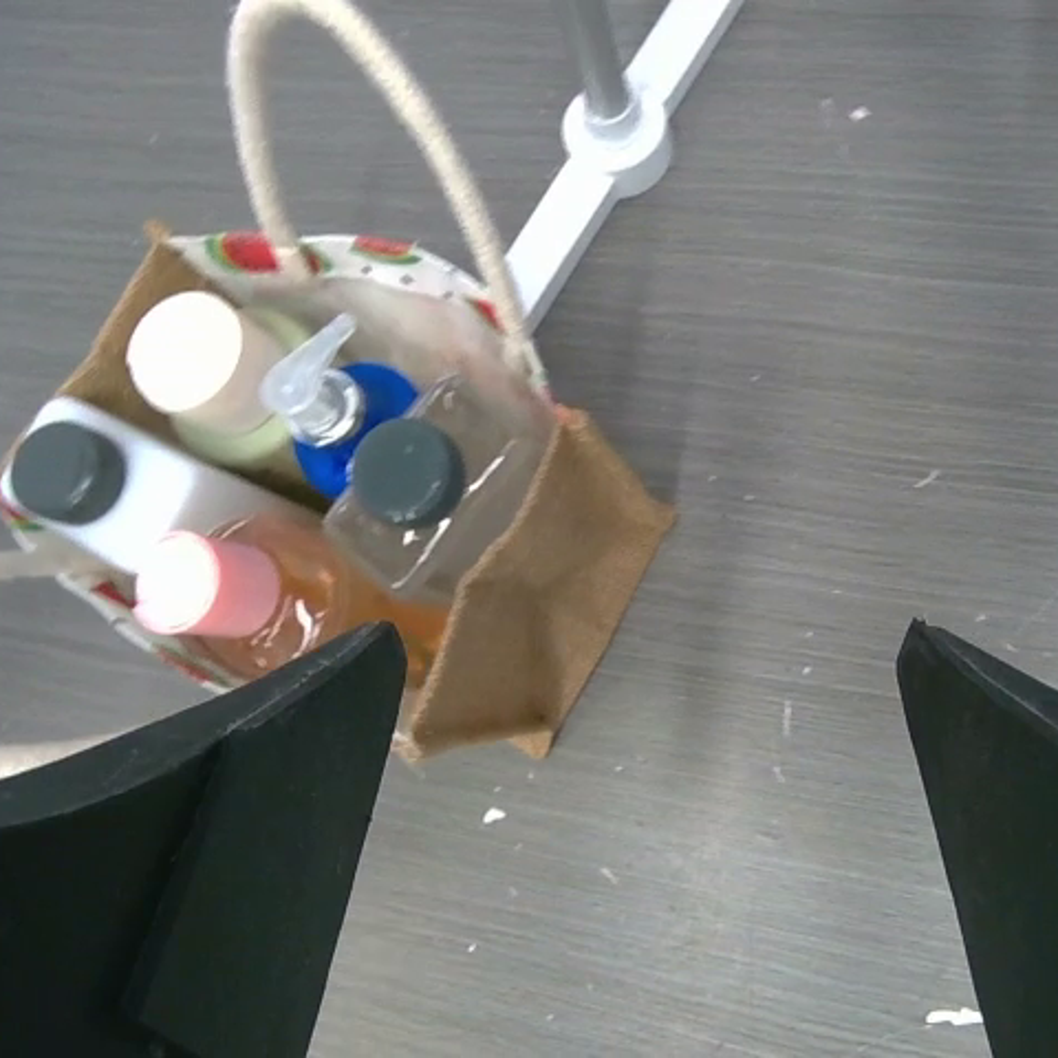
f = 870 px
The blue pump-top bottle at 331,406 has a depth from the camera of 301 mm.
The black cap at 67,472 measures 37 mm across.
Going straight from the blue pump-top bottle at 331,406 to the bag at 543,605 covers 116 mm.
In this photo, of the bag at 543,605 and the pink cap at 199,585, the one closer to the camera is the pink cap.
